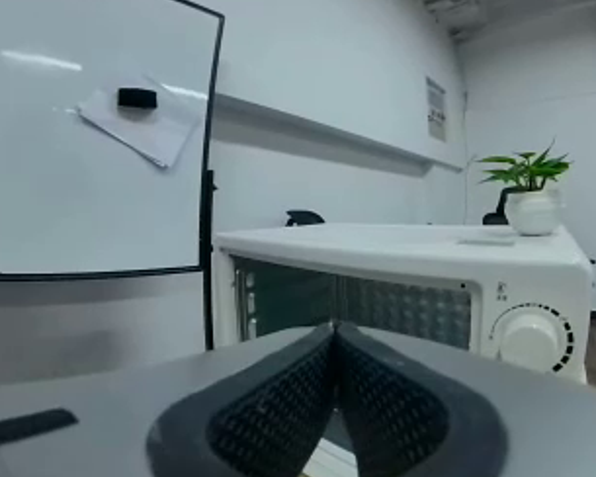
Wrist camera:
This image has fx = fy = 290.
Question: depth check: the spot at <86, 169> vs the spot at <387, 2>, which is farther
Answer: The spot at <387, 2>

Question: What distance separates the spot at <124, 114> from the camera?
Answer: 0.73 m

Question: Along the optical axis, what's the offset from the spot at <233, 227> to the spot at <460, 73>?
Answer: 1.18 m

